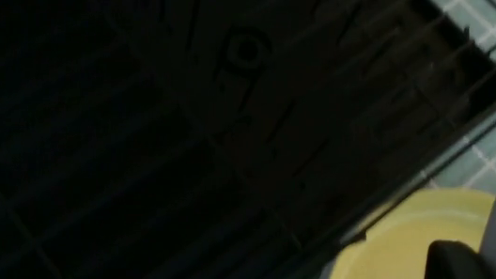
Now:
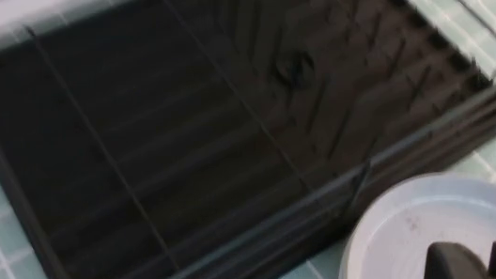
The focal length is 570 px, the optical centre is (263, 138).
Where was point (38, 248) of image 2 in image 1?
out of view
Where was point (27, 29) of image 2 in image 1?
out of view
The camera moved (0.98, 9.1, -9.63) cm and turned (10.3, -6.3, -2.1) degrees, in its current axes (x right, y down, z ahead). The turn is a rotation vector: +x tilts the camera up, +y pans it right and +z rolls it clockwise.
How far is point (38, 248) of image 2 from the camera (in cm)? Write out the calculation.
In image 1: out of view, so can't triangulate
Depth by eye: about 41.1 cm
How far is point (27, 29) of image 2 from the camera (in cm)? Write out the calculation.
In image 1: out of view, so can't triangulate
Depth by eye: about 54.3 cm
